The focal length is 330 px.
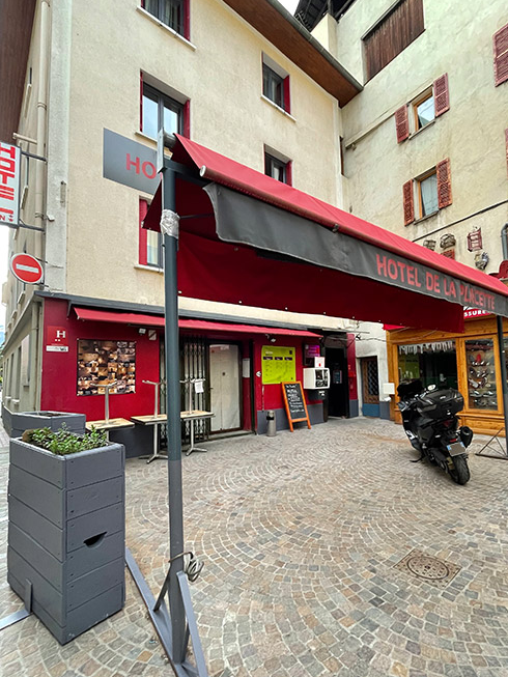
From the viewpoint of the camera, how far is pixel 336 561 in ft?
9.38

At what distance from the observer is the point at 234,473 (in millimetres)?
5679

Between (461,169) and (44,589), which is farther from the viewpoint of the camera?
(461,169)

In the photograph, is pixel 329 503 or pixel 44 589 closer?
pixel 44 589

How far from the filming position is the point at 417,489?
4.52m

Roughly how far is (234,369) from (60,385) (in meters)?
4.51

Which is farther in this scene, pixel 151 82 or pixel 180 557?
pixel 151 82

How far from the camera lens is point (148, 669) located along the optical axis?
73.2 inches

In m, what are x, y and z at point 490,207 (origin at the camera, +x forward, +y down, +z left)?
(8.90, -3.53, -6.48)

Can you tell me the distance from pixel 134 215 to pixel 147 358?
10.5ft

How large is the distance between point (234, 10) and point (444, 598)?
14.1 metres

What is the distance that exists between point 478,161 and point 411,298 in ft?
24.6

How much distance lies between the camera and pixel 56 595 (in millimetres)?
2152

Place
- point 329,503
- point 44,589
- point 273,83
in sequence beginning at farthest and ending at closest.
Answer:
point 273,83 > point 329,503 > point 44,589

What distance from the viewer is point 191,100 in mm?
8940

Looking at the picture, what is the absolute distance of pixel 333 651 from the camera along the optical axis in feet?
6.24

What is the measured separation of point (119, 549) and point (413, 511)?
328cm

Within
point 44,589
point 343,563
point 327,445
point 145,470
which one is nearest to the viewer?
point 44,589

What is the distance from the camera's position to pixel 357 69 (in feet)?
45.1

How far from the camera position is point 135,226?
7561 millimetres

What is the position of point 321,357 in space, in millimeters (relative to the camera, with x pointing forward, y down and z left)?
(10851, 651, -2273)

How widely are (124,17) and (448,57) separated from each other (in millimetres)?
9444

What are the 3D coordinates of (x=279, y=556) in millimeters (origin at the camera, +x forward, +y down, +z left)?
(2984, 2031, -242)
